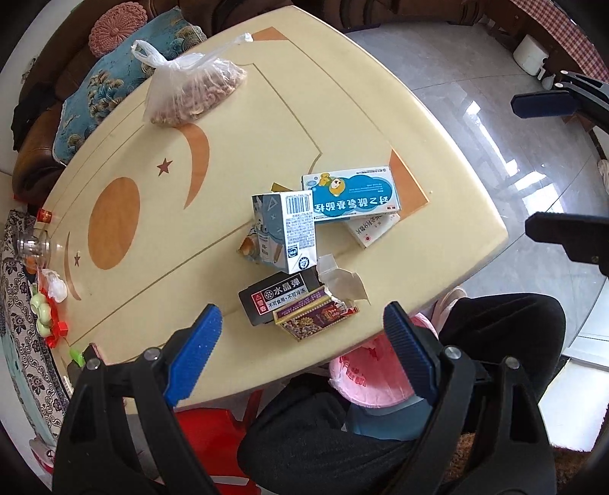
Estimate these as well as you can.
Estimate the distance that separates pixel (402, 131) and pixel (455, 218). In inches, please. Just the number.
6.2
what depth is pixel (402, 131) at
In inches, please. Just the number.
12.4
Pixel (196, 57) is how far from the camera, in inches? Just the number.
10.5
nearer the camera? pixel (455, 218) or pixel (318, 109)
pixel (455, 218)
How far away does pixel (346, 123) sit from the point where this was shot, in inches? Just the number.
12.9
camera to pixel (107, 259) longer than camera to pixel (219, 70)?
Yes.
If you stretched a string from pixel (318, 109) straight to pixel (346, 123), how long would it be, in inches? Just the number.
2.1
